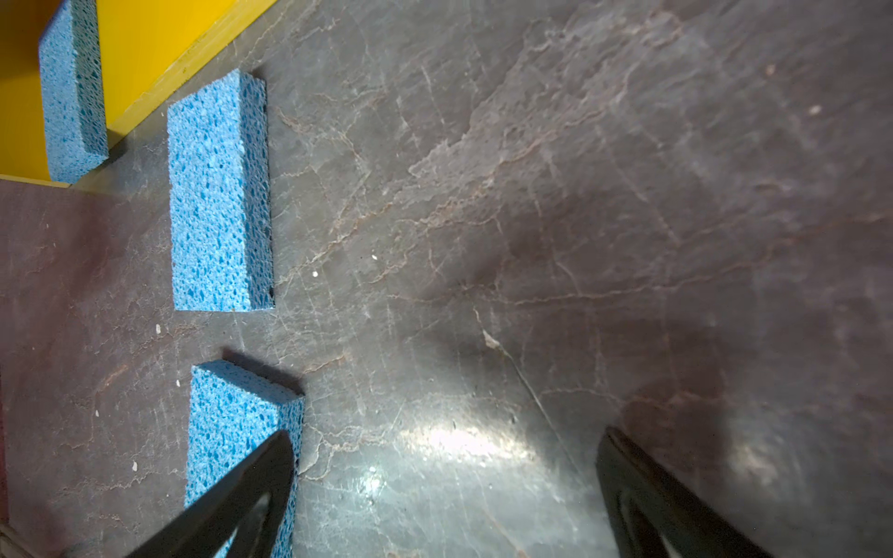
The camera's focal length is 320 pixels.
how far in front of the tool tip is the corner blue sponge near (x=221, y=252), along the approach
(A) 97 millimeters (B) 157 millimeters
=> (A)
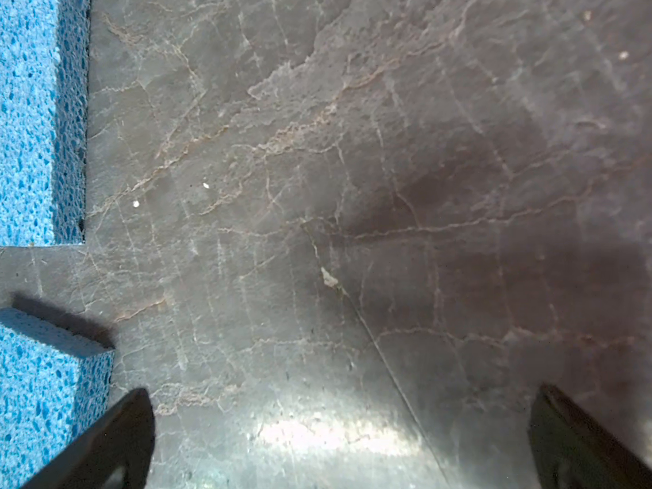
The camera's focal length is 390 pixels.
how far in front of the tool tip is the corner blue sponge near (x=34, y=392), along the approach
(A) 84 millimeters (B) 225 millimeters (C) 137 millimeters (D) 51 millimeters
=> (D)
